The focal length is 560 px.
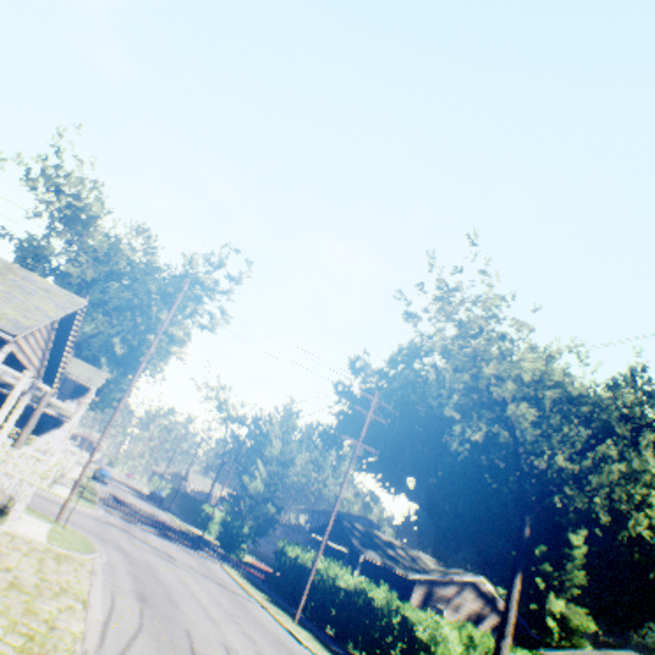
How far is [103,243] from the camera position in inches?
1601

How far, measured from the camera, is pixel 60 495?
33.6m

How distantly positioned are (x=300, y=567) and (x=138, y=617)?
2222 cm

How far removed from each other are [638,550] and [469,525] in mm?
18089

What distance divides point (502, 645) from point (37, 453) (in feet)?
120

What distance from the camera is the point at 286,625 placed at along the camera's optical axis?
25.7m

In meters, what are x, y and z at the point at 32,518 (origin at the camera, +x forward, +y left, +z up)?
(21.71, 11.41, -7.27)

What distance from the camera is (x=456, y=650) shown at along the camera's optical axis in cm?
2319

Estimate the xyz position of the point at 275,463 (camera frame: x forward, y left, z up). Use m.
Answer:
(72.23, 6.85, -16.76)

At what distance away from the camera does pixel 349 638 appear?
28.6m

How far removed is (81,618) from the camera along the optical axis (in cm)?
1291

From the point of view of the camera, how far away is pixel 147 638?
13999mm

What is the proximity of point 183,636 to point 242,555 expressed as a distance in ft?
126

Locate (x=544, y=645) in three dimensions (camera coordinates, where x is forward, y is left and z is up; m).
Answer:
(62.10, -21.50, -31.61)

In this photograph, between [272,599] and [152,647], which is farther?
[272,599]

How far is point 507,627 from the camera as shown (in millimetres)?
37506

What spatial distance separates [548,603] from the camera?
62779 mm

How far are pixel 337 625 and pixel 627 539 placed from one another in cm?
4981

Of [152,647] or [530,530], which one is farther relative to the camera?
[530,530]

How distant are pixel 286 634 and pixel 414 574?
24098 millimetres

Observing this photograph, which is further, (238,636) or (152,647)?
(238,636)

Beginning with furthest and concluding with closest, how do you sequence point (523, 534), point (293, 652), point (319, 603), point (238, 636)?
point (523, 534) > point (319, 603) > point (293, 652) > point (238, 636)

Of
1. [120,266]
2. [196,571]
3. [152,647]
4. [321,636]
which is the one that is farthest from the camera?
[120,266]
